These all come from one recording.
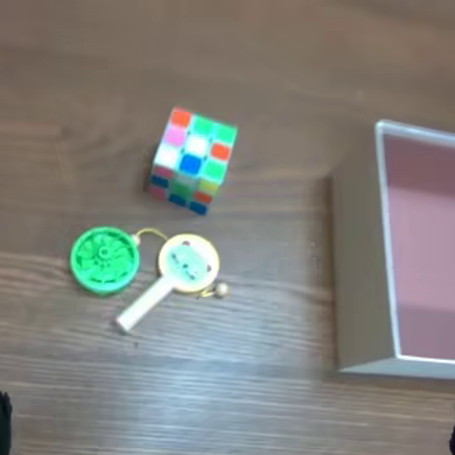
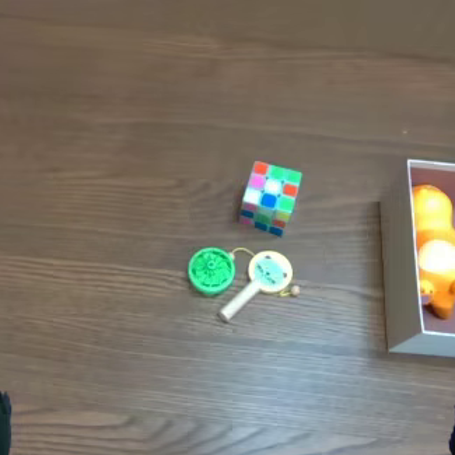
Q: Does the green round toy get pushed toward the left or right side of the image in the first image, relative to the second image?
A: left
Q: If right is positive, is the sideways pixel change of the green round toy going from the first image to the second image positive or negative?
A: positive
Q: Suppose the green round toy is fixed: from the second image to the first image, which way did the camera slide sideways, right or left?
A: right
